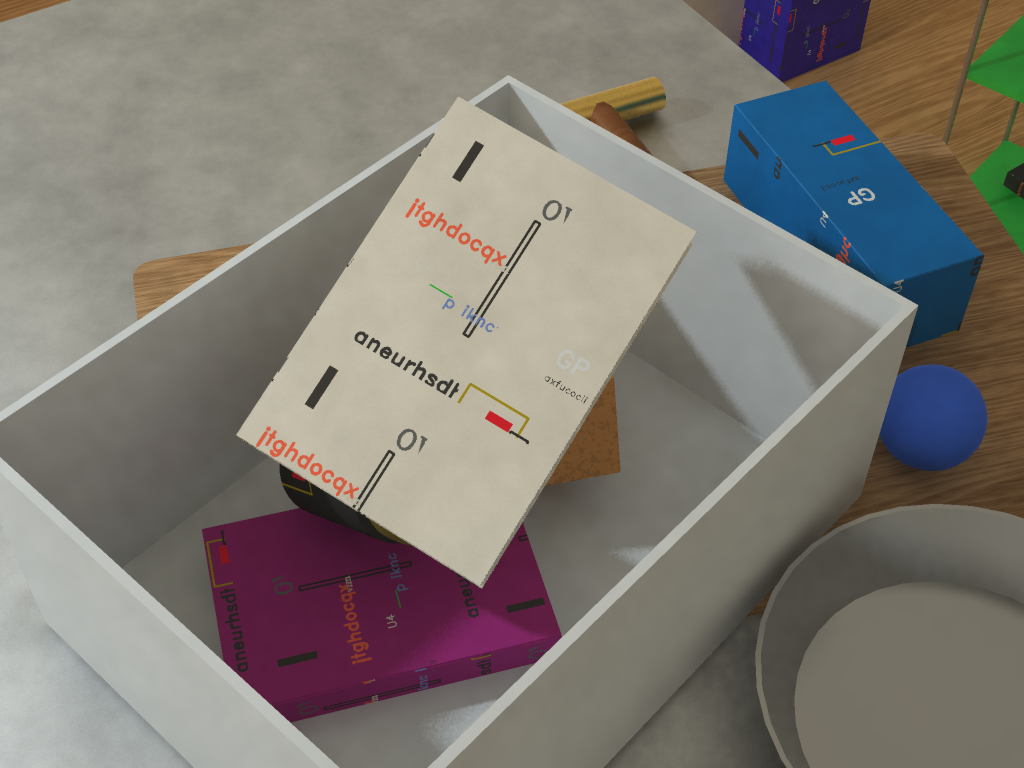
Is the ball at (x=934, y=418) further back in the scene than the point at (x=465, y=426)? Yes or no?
Yes.
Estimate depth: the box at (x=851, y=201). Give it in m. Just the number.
0.980
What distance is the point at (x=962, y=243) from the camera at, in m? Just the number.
0.952
